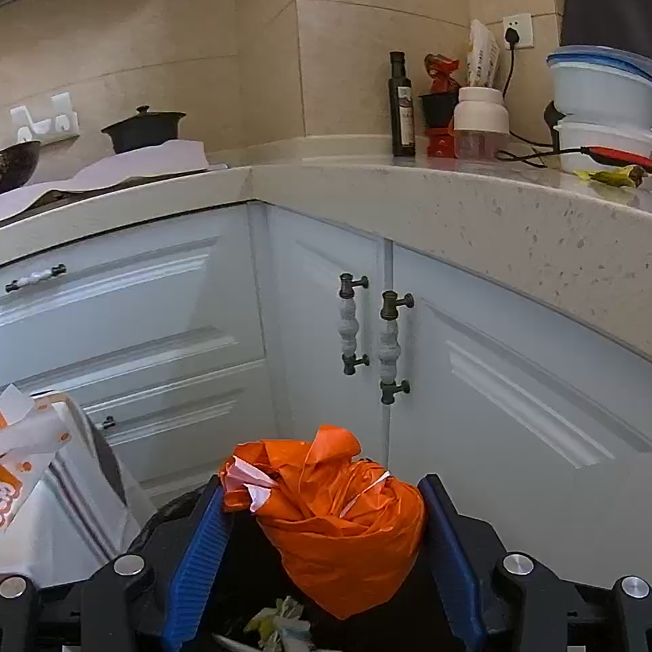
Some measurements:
Give me the width of the balled orange plastic bag, please. Use m. 0.034 m
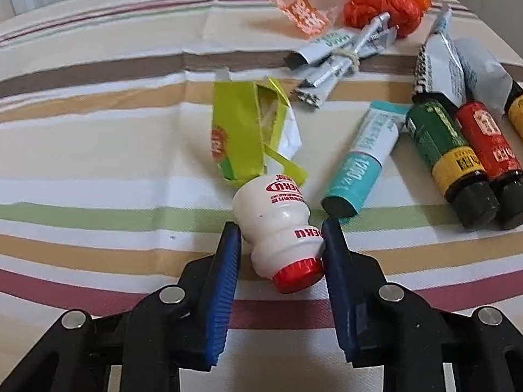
Give me the width of the small white bottle located at (270, 211), please. Use m. 0.020 m
